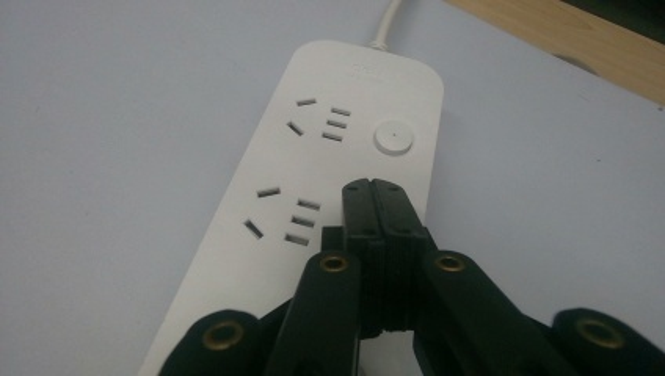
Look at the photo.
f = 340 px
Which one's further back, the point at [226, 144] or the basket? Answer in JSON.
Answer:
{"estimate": null}
